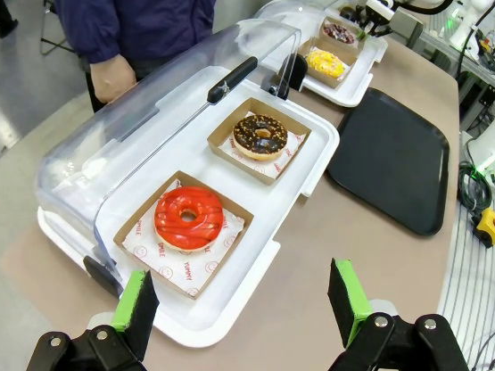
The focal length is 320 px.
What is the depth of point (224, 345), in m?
0.37
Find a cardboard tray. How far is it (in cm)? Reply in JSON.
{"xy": [252, 104], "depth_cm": 58.7}
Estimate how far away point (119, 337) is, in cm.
9.4
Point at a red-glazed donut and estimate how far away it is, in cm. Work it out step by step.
Pixel: (185, 235)
Opposite edges: (154, 218), (223, 218)
Apparent size = 223 - 154 = 69 px
Actual size ≈ 9.2 cm
Distance from the camera = focal length × actual size / apparent size = 320 × 9.2 / 69 = 42.7 cm
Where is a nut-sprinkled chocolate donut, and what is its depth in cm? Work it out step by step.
Pixel: (260, 136)
Opposite edges: (234, 137), (286, 137)
Apparent size = 286 - 234 = 52 px
Actual size ≈ 9.1 cm
Distance from the camera = focal length × actual size / apparent size = 320 × 9.1 / 52 = 56.0 cm
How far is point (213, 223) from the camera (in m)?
0.42
